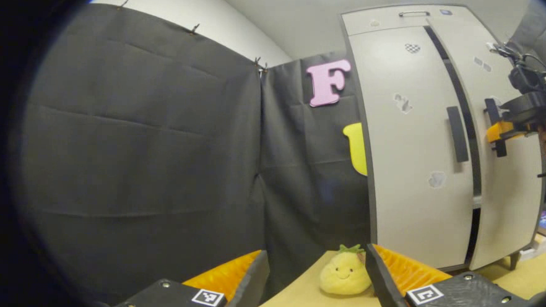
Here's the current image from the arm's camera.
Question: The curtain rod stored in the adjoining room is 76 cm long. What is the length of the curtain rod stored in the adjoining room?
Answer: 76 cm

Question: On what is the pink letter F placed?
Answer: On the black fabric backdrop

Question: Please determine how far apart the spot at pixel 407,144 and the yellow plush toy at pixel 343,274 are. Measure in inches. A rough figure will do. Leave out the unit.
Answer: 21

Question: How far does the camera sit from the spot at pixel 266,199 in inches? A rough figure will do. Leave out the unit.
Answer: 47

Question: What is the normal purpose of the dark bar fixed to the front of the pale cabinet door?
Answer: Pulling the door open

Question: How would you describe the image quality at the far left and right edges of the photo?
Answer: The image is distorted by a wide-angle lens, with dark vignetting at the left edge.

